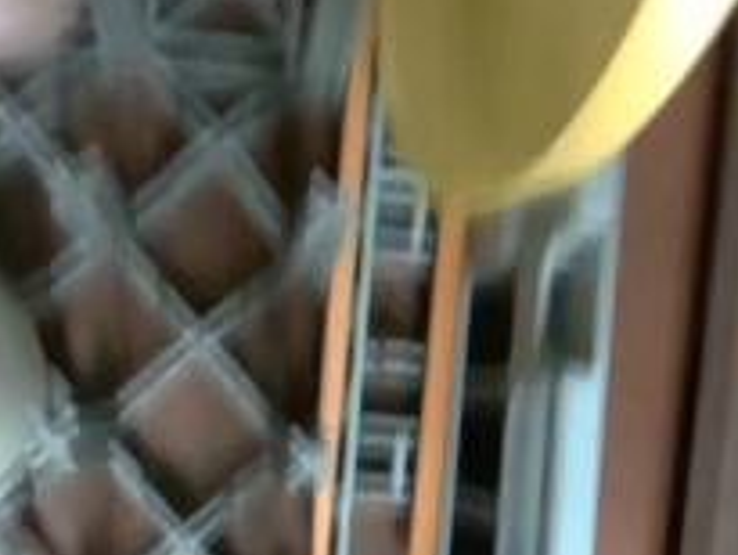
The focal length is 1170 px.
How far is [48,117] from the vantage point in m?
0.32

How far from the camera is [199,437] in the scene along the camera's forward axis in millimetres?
324

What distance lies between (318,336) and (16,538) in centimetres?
10.0

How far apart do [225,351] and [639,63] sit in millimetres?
165

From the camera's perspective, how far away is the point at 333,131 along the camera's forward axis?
333 millimetres

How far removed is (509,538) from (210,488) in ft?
0.31

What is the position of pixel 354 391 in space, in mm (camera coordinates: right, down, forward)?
(-4, 32, 322)

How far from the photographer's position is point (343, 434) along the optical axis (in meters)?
0.32

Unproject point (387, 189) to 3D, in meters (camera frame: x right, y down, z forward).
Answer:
(0.005, -0.024, 0.329)

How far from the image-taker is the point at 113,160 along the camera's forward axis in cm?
32.8

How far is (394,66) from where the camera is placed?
30.8 centimetres

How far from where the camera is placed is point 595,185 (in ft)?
0.81

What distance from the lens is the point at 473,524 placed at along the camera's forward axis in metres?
0.31

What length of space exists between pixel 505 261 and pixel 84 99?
0.12 metres

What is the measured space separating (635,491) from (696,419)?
2.8cm

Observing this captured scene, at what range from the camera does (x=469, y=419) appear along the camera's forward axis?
0.32 meters

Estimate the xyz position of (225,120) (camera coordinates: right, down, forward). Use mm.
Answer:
(-40, -42, 326)

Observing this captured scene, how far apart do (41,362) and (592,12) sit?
0.561ft
